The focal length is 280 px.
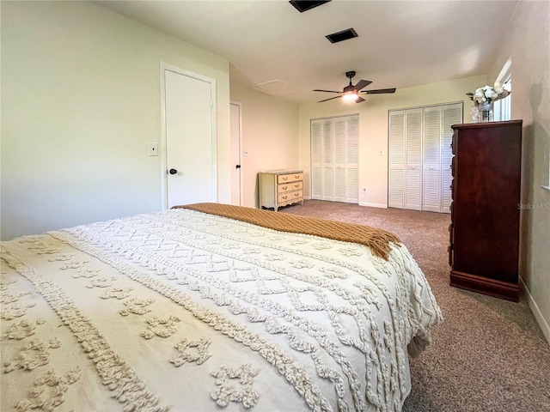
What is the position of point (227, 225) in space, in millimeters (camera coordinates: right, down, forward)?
(-267, 108, 1563)

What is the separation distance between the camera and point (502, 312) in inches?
76.7

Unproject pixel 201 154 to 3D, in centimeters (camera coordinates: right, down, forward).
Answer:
(-92, -64, 349)

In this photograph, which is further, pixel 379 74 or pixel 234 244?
pixel 379 74

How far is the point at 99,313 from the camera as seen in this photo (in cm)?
68

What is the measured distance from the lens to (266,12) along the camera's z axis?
104 inches

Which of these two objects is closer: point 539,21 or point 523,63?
point 539,21

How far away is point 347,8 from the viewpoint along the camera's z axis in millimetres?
2590

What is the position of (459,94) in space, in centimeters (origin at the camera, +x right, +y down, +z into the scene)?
(324, -196, 490)

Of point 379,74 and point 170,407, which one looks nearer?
point 170,407

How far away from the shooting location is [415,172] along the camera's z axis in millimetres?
5469

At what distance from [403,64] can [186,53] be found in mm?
3080

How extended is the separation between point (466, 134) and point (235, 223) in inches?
78.5

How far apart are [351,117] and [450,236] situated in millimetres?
4415

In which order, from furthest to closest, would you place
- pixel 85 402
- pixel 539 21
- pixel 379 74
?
pixel 379 74 > pixel 539 21 > pixel 85 402

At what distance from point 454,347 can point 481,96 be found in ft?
6.81

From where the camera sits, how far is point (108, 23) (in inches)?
101

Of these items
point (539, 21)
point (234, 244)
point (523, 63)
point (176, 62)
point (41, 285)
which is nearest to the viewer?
point (41, 285)

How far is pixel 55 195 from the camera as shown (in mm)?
2305

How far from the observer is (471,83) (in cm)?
476

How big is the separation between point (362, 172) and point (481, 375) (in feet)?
16.7

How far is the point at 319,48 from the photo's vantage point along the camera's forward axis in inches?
138

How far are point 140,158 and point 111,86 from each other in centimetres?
70
